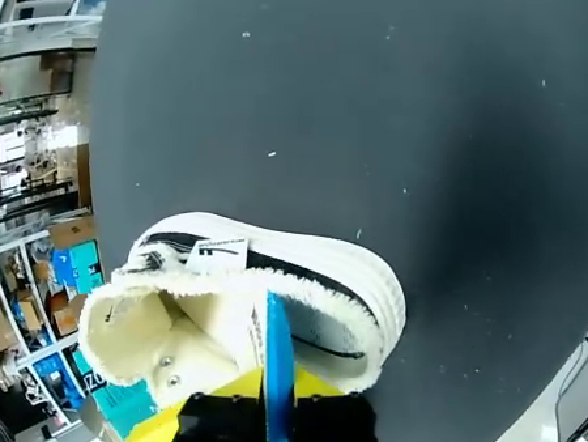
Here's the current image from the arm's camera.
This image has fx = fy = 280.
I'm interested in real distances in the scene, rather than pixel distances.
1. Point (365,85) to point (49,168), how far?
approx 499.1 cm
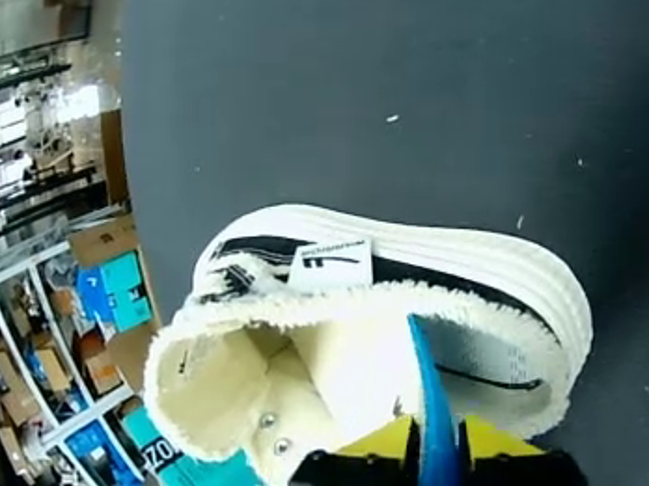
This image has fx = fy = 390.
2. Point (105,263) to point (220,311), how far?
approx 142.4 cm
